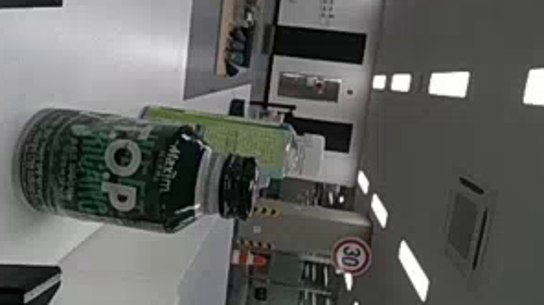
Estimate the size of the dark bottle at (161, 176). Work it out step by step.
Actual span: about 13.6 cm
Opposite edges: (17, 155), (254, 190)
Span in pixels = sqrt((254 - 17)^2 + (190 - 155)^2) = 240 px
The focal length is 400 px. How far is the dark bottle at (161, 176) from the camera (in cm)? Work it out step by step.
Depth = focal length * actual span / span in pixels = 400 * 13.6 / 240 = 22.7 cm
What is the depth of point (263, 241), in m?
8.514
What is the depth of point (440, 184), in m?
4.888
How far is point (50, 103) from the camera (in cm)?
25.7
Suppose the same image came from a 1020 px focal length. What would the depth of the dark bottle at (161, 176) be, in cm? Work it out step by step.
Depth = focal length * actual span / span in pixels = 1020 * 13.6 / 240 = 57.8 cm
